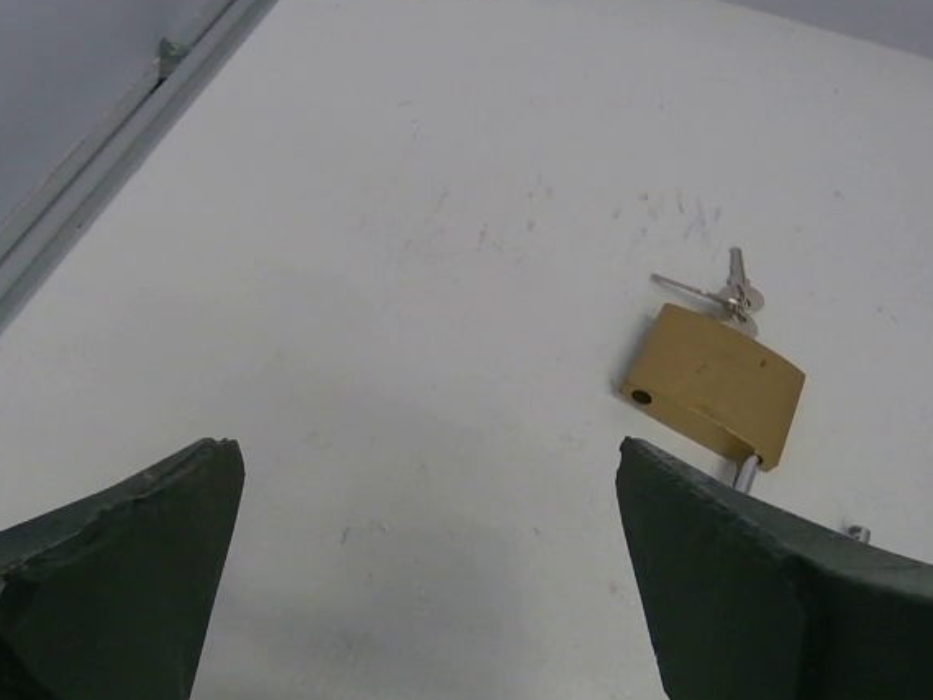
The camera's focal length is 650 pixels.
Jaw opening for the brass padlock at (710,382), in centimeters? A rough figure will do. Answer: About 7 cm, judging by the image.
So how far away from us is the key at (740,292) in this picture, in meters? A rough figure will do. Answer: About 0.31 m from the camera.
